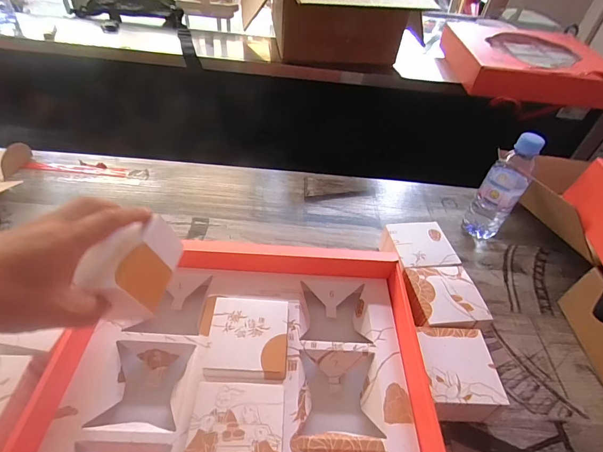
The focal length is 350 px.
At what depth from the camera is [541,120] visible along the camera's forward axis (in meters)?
1.029

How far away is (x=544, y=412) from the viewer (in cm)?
40.6

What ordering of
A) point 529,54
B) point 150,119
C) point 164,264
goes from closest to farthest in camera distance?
point 164,264, point 529,54, point 150,119

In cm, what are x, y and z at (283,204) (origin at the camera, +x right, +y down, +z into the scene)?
(-3.2, -3.8, 62.9)

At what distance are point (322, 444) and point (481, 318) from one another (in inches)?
9.46

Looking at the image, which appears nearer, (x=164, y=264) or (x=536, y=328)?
(x=164, y=264)

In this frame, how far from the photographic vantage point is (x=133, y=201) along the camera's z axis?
2.005ft

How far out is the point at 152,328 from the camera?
1.379ft

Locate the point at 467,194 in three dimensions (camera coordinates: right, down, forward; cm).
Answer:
(32.7, -6.3, 69.5)

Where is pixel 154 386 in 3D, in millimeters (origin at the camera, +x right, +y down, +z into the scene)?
(-161, 175, 385)

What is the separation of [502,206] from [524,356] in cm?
22.3

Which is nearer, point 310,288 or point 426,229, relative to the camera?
point 310,288

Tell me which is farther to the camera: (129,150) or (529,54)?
(129,150)

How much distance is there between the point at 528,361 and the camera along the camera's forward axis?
45.1 centimetres

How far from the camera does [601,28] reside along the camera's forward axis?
153.7 centimetres

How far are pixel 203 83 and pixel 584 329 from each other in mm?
1651

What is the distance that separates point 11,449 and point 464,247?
0.623 m

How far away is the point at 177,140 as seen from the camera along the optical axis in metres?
1.797

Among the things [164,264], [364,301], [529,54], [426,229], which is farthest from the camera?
[529,54]

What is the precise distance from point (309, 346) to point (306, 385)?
0.040m

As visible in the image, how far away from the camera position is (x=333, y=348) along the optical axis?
40.1cm

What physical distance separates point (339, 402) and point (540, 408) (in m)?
0.236

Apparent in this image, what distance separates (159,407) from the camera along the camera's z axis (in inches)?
14.65
